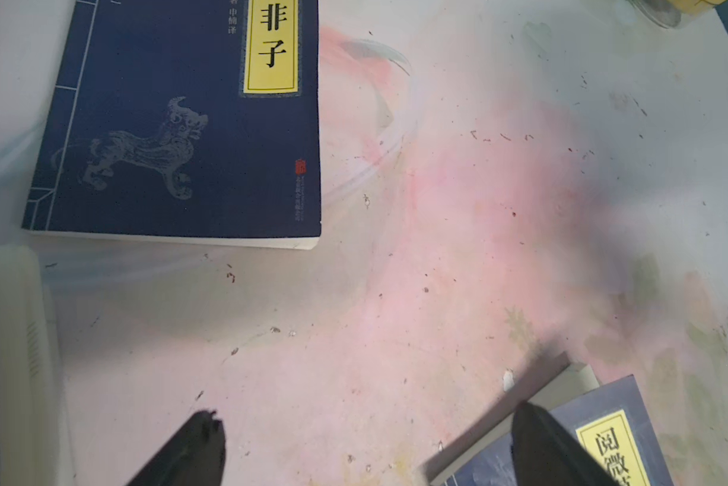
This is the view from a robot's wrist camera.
Operator: Is the claim 'the book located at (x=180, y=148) is not on the right side of the photo' correct?
A. no
B. yes
Robot: B
Operator: If the image were mirrored left to right before planning, on which side, right or left, would the book appear?
A. right
B. left
Robot: A
